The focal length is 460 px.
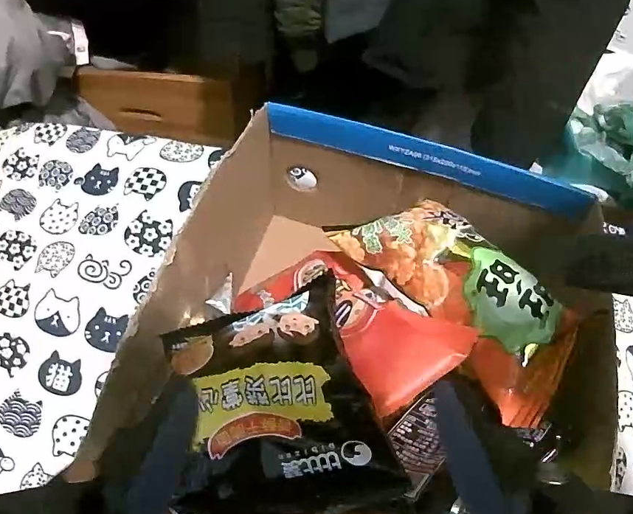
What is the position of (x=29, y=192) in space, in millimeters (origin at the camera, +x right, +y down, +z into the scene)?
(-272, -62, 365)

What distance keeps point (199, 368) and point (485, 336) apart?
0.129 metres

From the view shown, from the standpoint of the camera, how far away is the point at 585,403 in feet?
0.653

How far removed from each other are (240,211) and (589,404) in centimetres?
23.6

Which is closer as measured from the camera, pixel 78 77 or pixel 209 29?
pixel 209 29

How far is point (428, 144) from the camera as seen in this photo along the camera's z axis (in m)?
0.260

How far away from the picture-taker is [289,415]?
14.9cm

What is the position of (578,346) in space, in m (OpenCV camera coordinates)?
(0.150, 0.051, 0.224)

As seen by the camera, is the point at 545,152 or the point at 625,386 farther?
the point at 545,152

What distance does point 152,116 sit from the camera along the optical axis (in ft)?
2.571

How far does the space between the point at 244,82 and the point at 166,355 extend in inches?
24.54

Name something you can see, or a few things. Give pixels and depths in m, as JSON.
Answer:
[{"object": "cardboard box", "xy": [236, 240], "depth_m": 0.290}, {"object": "black snack bag", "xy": [288, 417], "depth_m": 0.149}]

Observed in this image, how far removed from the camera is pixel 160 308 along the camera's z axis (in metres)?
0.203

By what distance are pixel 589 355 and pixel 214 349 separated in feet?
0.634

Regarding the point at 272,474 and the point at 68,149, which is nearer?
the point at 272,474

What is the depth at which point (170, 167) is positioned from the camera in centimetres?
38.0

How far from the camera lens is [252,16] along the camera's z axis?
49.9 centimetres

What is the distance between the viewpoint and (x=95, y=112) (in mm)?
778
